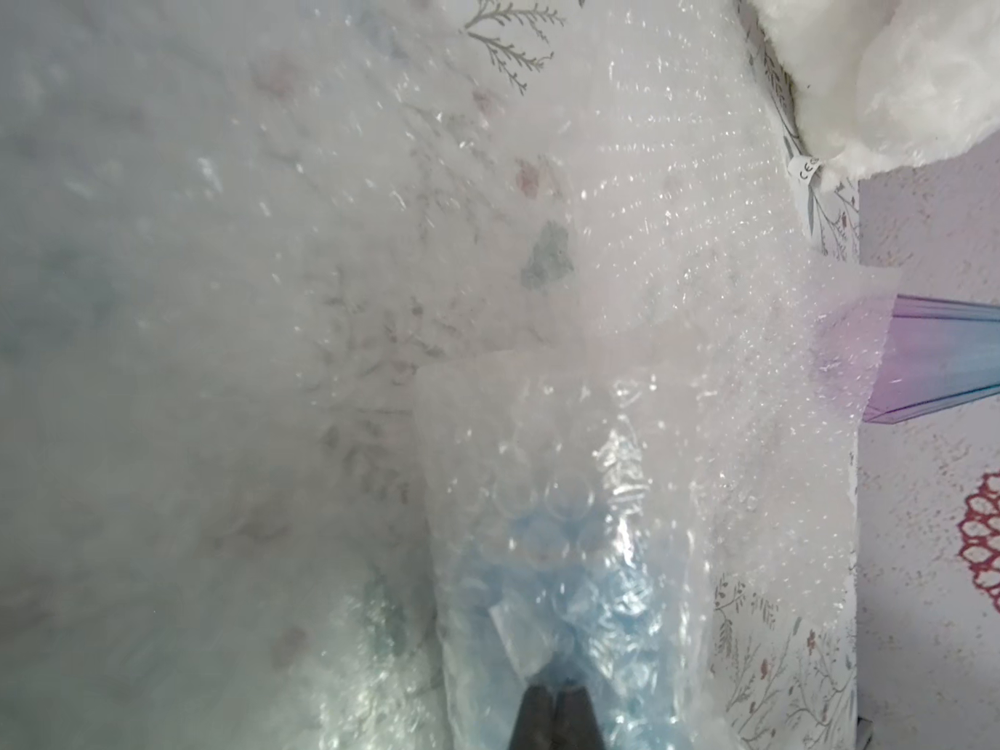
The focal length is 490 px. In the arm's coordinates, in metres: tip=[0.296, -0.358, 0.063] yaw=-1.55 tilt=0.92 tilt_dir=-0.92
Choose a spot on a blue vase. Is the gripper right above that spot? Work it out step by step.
Blue vase: at (961, 352)
Where the gripper would land: (420, 636)
Gap right in the picture ≈ 0.337 m
Gap up in the picture ≈ 0.103 m
Picture right, in the arm's axes = (cos(yaw), sin(yaw)) = (cos(-1.55), sin(-1.55)) = (0.021, -1.000)
Picture up, in the arm's axes = (-sin(yaw), cos(yaw)) = (1.000, 0.021)
Move = gap right × picture right + gap up × picture up = 0.337 × (0.021, -1.000) + 0.103 × (1.000, 0.021) = (0.110, -0.335) m
Target = tip + move = (0.296, -0.358) + (0.110, -0.335) = (0.406, -0.693) m
Length of the move = √(0.110² + (-0.335)²) = 0.353 m
Lined up (within 0.02 m)? 0.353 ≥ 0.02, so no
